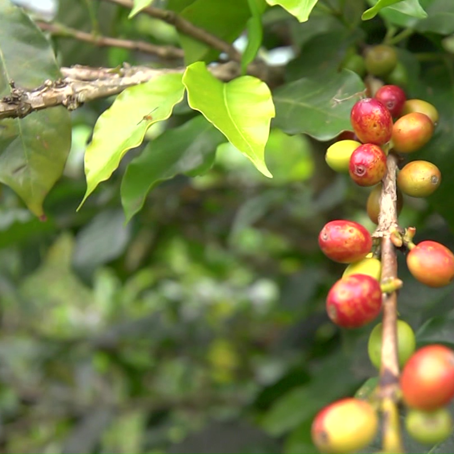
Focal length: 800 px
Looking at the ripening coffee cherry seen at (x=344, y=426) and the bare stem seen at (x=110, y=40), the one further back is the bare stem.
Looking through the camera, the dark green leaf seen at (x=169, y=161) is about 0.270 m away.
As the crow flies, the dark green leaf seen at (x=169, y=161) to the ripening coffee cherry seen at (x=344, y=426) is 0.136 m.
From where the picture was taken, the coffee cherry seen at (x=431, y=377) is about 0.164 m away.
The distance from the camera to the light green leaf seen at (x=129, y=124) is 0.241 m.
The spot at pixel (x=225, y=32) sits 0.280 m from the camera.
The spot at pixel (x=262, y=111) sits 0.237 m from the camera.
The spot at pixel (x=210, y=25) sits 0.277 m from the camera.
